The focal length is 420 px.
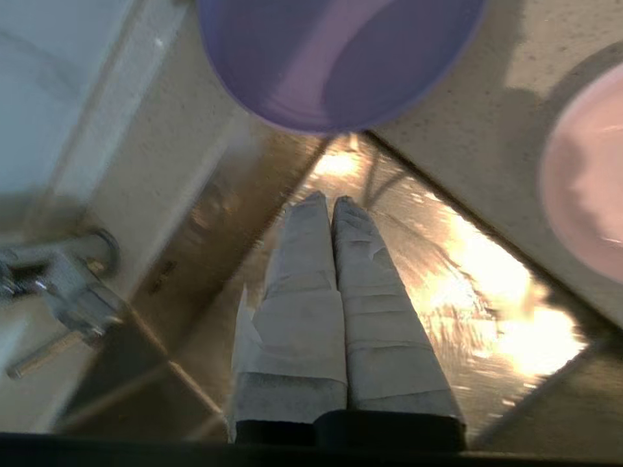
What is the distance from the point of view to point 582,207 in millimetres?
274

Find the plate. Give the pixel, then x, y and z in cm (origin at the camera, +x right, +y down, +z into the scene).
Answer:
[337,58], at (1.8, -12.7, 30.4)

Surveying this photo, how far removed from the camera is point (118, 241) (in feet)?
1.325

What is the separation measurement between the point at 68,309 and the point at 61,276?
1.13 inches

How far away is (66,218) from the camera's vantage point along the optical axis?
0.397 meters

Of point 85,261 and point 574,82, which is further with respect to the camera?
point 85,261

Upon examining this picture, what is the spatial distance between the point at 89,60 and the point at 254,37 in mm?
131

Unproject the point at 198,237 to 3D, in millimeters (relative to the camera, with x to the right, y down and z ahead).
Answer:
(-112, 4, 404)

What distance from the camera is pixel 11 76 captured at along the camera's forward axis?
277 millimetres

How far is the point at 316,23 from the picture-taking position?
0.306 meters

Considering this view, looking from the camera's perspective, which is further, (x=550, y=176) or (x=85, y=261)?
(x=85, y=261)

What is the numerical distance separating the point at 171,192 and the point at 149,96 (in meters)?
0.089

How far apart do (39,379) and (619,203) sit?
1.935 feet

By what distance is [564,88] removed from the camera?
26.7 centimetres

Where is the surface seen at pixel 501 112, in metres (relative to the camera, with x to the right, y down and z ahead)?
(0.126, -0.080, 0.284)

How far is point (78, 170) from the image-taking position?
1.219 ft

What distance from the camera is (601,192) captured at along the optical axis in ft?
0.885
